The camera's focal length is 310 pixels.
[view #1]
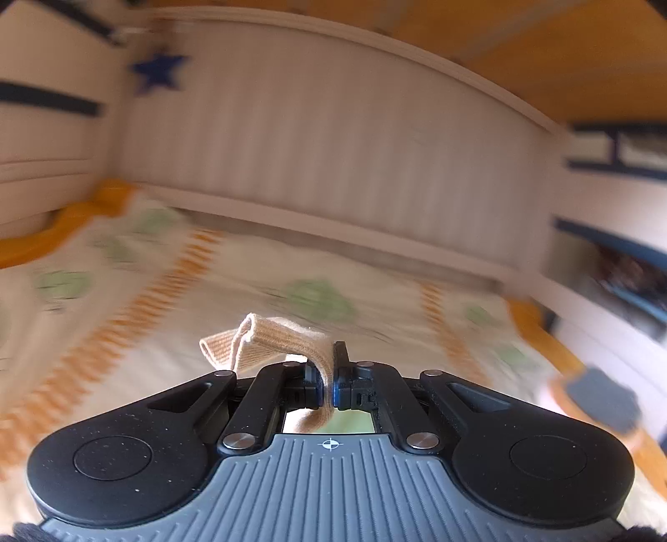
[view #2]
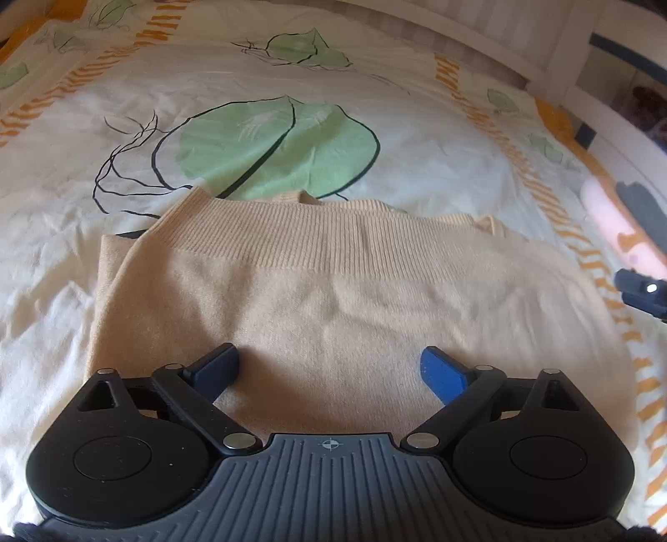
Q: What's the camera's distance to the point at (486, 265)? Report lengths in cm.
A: 20.5
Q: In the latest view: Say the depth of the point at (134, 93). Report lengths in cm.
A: 32.3
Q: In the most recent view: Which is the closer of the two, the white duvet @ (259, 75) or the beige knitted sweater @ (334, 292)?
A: beige knitted sweater
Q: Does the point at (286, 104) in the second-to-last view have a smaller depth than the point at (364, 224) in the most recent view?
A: no
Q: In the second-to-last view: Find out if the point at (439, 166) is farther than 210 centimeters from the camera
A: no
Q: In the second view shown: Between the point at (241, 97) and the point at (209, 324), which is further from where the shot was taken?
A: point at (241, 97)
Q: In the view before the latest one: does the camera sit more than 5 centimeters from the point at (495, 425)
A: yes
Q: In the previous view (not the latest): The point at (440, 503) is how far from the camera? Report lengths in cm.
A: 4.3
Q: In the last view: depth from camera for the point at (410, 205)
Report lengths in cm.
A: 25.4
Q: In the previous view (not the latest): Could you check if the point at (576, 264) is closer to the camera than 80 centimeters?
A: no
